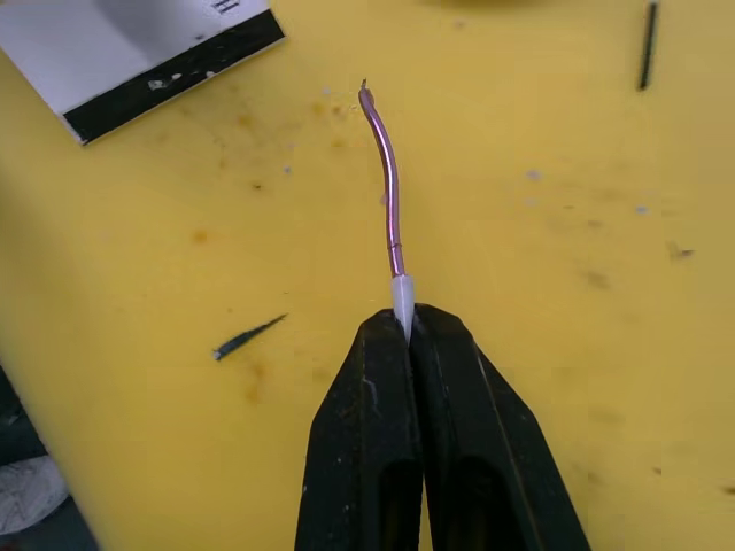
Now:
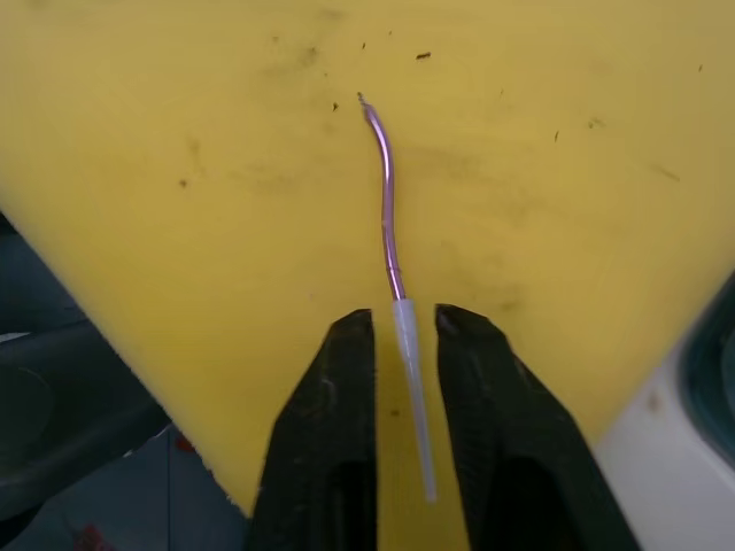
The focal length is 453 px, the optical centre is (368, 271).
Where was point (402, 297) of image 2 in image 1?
moved
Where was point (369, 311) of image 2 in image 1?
on the gripper
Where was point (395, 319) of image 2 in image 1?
moved
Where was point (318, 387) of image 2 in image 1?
on the gripper
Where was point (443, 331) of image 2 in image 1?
on the gripper
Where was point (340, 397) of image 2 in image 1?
on the gripper
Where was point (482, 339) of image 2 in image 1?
on the gripper
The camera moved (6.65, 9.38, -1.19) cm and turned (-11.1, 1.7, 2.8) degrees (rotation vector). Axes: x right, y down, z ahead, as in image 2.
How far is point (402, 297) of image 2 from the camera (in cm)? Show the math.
In image 1: it moved, so can't triangulate
Depth by eye ≈ 11.5 cm
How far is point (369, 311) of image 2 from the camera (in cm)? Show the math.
In image 1: it moves with the camera, so can't triangulate
Depth by eye ≈ 9.3 cm
